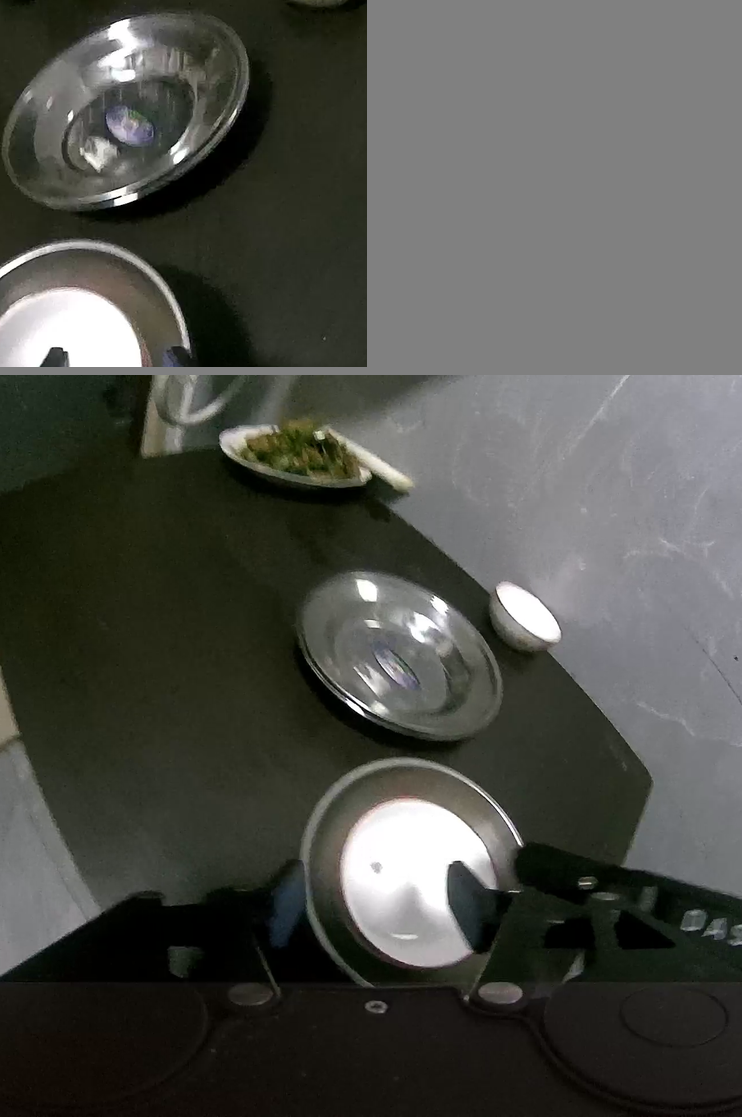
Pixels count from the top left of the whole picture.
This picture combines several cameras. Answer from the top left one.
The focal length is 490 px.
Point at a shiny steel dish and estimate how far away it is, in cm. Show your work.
Location: (177, 68)
Edge pixels: (11, 182), (241, 40)
Apparent size = √((241 − 11)² + (182 − 40)²) = 270 px
True size ≈ 16.2 cm
Depth = focal length × true size ÷ apparent size = 490 × 16.2 ÷ 270 = 29.4 cm
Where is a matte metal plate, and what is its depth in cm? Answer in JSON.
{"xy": [157, 292], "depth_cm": 17.3}
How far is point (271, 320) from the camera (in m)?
0.214
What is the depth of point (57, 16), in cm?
43.8
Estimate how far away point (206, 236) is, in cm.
25.1
